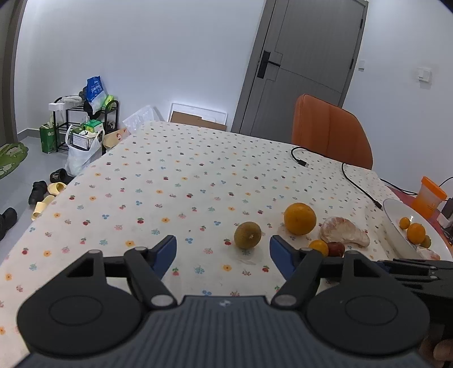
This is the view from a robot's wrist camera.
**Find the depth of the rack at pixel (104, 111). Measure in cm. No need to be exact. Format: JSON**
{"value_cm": 138}

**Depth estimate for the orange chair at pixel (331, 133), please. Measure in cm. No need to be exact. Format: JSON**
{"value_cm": 71}

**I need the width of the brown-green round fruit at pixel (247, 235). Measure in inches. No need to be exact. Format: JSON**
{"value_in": 1}

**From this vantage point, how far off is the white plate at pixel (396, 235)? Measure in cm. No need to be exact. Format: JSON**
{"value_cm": 23}

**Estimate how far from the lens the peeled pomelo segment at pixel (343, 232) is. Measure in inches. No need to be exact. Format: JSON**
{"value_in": 9}

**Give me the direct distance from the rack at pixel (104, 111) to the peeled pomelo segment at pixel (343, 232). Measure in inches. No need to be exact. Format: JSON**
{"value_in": 67}

